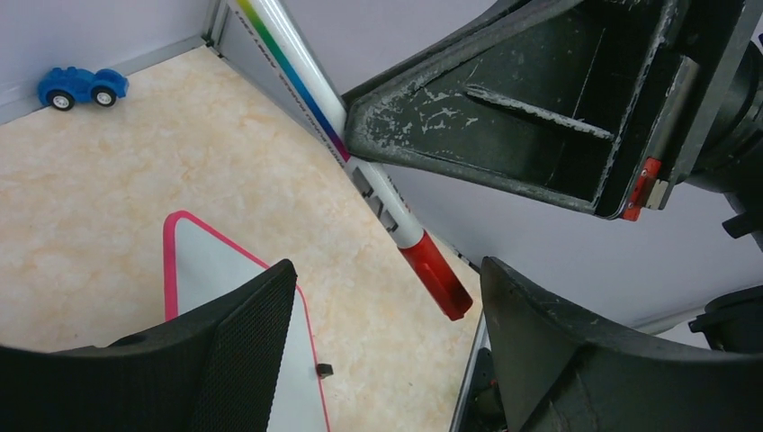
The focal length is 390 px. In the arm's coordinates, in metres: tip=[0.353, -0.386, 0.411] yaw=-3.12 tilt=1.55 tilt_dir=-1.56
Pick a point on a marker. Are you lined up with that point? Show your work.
Marker: pixel (324, 121)
Going straight down, the gripper lands at: (387, 266)
Gap right in the picture ≈ -0.048 m
Gap up in the picture ≈ 0.001 m
Picture right, in the arm's axes = (cos(yaw), sin(yaw)) = (cos(-3.12), sin(-3.12)) = (-1.000, -0.022)
Picture up, in the arm's axes = (-sin(yaw), cos(yaw)) = (0.022, -1.000)
Move = gap right × picture right + gap up × picture up = -0.048 × (-1.000, -0.022) + 0.001 × (0.022, -1.000) = (0.048, 0.000) m
Goal = tip + move = (0.353, -0.386) + (0.048, 0.000) = (0.401, -0.386) m
Distance to move = √(0.048² + 0.000²) = 0.048 m
Lined up (within 0.02 m)? 0.048 ≥ 0.02, so no
